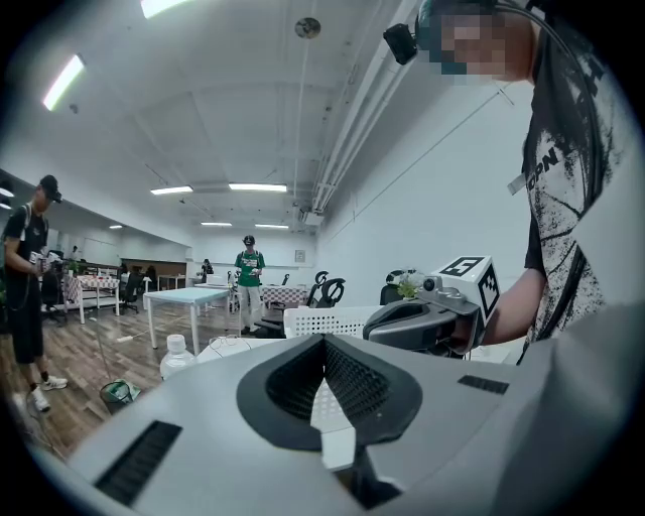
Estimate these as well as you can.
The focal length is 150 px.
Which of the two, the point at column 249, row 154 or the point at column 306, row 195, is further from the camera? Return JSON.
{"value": "point at column 306, row 195"}
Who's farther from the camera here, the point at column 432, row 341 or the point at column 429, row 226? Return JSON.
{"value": "point at column 429, row 226"}
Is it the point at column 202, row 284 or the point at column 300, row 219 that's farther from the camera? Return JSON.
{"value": "point at column 300, row 219"}
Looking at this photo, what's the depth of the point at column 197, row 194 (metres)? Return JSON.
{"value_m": 3.69}
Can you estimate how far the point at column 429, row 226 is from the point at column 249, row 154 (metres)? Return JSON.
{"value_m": 3.64}
